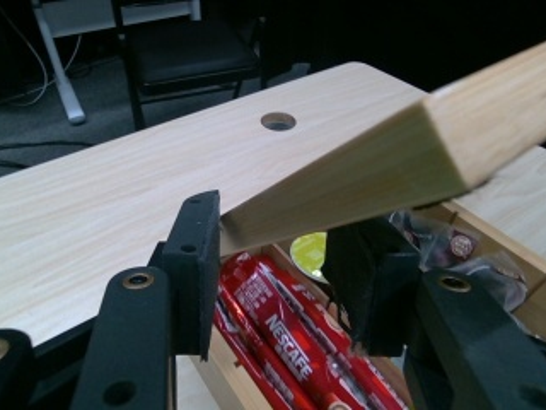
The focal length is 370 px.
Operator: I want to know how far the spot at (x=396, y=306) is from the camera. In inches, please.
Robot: 3.2 in.
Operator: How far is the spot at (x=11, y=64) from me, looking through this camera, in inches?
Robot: 55.7 in.
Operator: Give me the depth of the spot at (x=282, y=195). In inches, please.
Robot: 3.1 in.
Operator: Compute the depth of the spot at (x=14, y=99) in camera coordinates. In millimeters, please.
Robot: 1718 mm.
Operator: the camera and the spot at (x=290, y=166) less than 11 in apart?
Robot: Nope.
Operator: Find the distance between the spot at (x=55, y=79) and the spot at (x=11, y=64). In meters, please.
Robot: 0.431 m.
